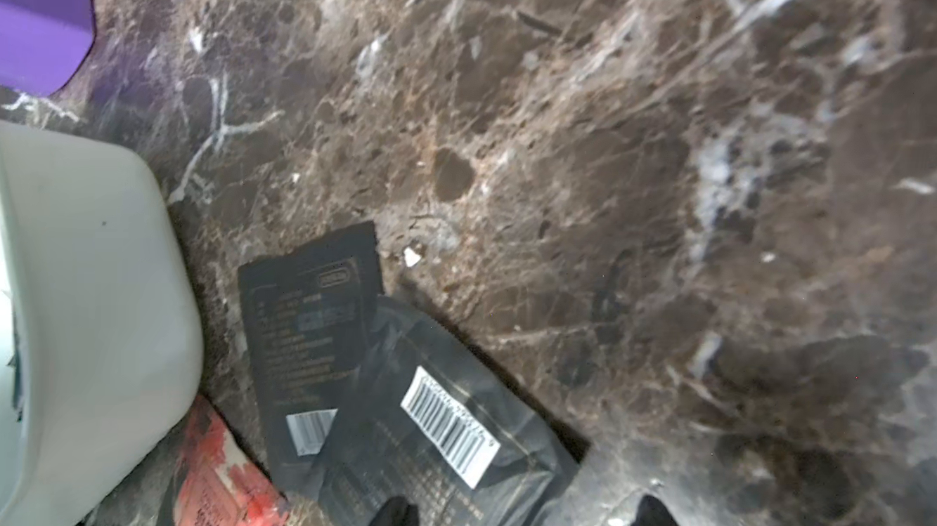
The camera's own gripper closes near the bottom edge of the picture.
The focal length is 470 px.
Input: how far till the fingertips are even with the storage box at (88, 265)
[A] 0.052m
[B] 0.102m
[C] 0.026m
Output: B
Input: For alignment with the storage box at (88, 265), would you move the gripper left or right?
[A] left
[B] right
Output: A
